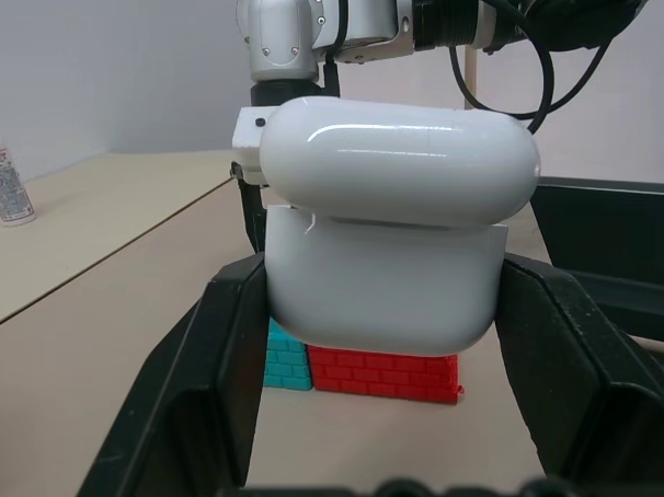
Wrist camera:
- need distance the small glossy white rounded case at pixel (387,238) to pixel (448,377)
- 135 millimeters
- Calculate the distance from pixel (534,326) to pixel (426,395).
- 137 millimeters
- Can you tell how far the small glossy white rounded case at pixel (387,238) is from the camera?
- 84 millimeters
- How far does pixel (448,377) lie from the point of view of this shot?
- 197 millimeters
- Say which is more distant from the camera: pixel (442,336) or pixel (362,419).
- pixel (362,419)
